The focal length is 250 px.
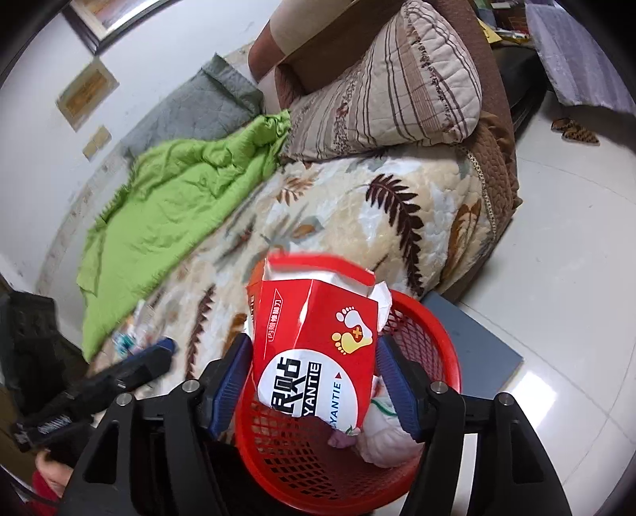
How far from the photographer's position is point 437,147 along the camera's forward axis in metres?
0.314

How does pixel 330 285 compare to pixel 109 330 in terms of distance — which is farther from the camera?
pixel 109 330

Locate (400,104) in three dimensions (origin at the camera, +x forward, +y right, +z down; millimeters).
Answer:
(290, 132, -261)

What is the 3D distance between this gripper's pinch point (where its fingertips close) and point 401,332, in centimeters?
12.1

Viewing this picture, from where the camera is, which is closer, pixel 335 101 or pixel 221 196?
pixel 335 101

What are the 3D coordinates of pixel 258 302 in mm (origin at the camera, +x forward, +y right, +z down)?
(114, -27, 13)

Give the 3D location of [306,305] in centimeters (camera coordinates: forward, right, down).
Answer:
(10.6, -0.3, 1.4)

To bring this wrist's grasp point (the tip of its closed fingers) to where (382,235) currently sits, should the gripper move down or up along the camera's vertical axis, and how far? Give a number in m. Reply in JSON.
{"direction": "up", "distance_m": 0.085}

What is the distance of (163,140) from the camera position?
2.495 ft

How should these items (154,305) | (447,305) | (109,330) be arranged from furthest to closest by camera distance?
(109,330) > (154,305) > (447,305)

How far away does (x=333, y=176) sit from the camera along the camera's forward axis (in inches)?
17.78

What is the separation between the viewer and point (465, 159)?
0.971ft

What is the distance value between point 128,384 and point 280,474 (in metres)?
0.151

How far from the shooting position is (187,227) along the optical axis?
728 millimetres

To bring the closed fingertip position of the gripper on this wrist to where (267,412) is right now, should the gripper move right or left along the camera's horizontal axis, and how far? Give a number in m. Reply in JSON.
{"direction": "left", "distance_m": 0.051}

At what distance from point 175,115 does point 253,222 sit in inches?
29.15

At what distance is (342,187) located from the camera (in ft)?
1.282

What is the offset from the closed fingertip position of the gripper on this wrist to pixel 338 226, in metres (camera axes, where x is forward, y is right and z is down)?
(0.201, 0.032, -0.102)

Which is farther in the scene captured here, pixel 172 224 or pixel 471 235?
pixel 172 224

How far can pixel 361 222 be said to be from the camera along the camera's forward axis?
313 millimetres

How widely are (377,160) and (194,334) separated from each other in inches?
16.98

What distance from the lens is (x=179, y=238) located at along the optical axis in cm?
72.2

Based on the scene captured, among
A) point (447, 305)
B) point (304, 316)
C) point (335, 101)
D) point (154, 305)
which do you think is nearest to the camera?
point (304, 316)

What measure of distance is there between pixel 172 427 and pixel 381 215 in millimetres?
309

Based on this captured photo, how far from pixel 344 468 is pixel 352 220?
12.49 inches

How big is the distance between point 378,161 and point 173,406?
0.432m

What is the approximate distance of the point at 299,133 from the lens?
607mm
